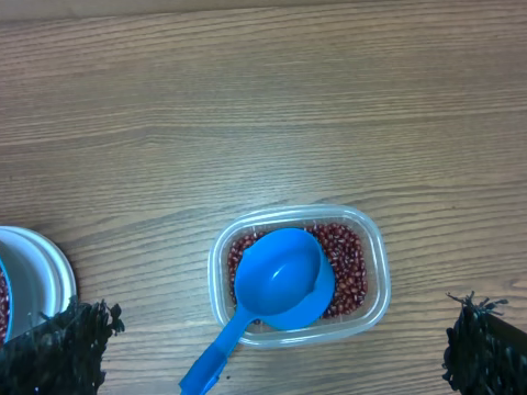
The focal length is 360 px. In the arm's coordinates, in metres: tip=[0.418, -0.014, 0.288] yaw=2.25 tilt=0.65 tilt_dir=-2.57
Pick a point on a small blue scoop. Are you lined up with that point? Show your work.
Small blue scoop: at (284, 278)
Where the gripper would land, going straight down: (265, 291)
Gap right in the image ≈ 0.015 m
Gap up in the image ≈ 0.010 m
Image right, in the arm's axes = (cos(yaw), sin(yaw)) = (cos(2.25), sin(2.25)) = (-0.628, 0.778)
Image up, in the arm's axes = (-sin(yaw), cos(yaw)) = (-0.778, -0.628)
Move = gap right × image right + gap up × image up = 0.015 × (-0.628, 0.778) + 0.010 × (-0.778, -0.628) = (-0.017, 0.005) m
Target = tip + move = (0.418, -0.014) + (-0.017, 0.005) = (0.401, -0.009) m
Length of the move = √((-0.017)² + 0.005²) = 0.018 m
Lined up (within 0.02 m)? 0.018 < 0.02, so yes
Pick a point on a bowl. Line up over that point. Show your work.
Bowl: at (328, 329)
Where the gripper would land, going straight down: (265, 291)
Gap right in the image ≈ 0.056 m
Gap up in the image ≈ -0.034 m
Image right, in the arm's axes = (cos(yaw), sin(yaw)) = (cos(2.25), sin(2.25)) = (-0.628, 0.778)
Image up, in the arm's axes = (-sin(yaw), cos(yaw)) = (-0.778, -0.628)
Move = gap right × image right + gap up × image up = 0.056 × (-0.628, 0.778) + (-0.034) × (-0.778, -0.628) = (-0.009, 0.065) m
Target = tip + move = (0.418, -0.014) + (-0.009, 0.065) = (0.409, 0.051) m
Length of the move = √((-0.009)² + 0.065²) = 0.066 m
Lined up to begin with (within 0.02 m)? 0.066 ≥ 0.02, so no
